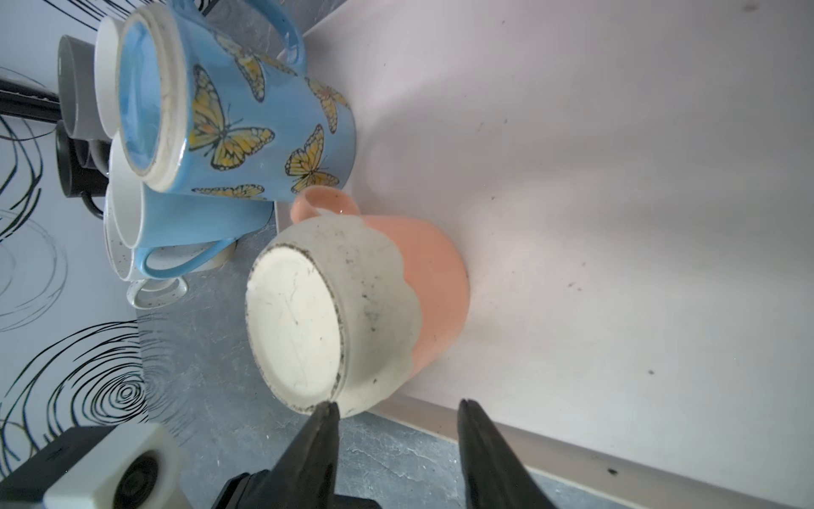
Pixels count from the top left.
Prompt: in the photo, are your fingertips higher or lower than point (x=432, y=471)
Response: Higher.

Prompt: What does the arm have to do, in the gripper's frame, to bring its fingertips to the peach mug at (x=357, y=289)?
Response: 0.6 inches to the left, 1.0 inches up and 1.3 inches forward.

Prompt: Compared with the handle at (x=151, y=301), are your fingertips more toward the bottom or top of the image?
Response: Bottom.

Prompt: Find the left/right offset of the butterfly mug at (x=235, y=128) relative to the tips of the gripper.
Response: 3.1 inches to the left.

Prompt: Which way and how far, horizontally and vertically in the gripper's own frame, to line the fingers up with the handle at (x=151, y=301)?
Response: 10.3 inches to the left and 3.7 inches down.

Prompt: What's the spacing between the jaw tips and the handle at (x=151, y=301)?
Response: Around 13.3 inches.

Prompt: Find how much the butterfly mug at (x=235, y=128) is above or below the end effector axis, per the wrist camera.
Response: 3.0 inches up.

